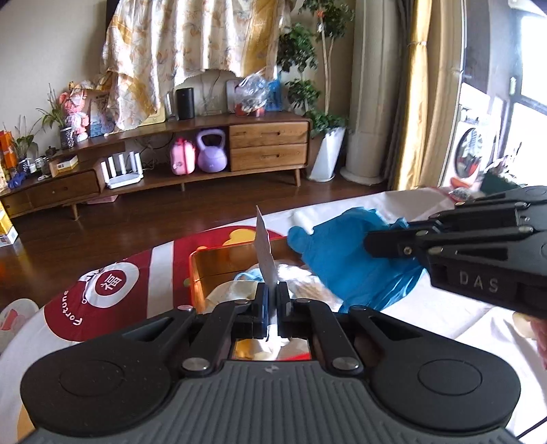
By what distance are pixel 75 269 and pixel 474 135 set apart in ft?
9.75

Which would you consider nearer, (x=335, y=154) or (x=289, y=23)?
(x=289, y=23)

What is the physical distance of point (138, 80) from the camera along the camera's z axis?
3.991 ft

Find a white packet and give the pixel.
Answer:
(265, 254)

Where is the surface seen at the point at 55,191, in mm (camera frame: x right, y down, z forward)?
(-1337, -224, 1160)

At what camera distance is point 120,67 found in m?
1.06

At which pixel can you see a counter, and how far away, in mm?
[427, 314], 308 mm

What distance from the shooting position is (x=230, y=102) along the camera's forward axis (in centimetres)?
157.4

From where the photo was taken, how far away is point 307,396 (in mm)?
46

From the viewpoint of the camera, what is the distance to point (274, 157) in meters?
1.55

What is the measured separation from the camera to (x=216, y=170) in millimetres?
1504

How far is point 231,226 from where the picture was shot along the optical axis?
484 millimetres

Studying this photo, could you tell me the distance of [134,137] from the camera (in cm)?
124.0

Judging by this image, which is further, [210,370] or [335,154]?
[335,154]

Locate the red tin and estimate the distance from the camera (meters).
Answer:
(204, 269), 0.350 meters

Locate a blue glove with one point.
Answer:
(345, 259)

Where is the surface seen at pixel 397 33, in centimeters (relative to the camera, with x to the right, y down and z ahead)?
(83.8, -127.9, 116.4)

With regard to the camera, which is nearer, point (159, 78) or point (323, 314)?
point (323, 314)

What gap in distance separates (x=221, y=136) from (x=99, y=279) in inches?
49.16

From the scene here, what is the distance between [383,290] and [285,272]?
0.499 feet

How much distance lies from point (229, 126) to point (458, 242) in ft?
4.72
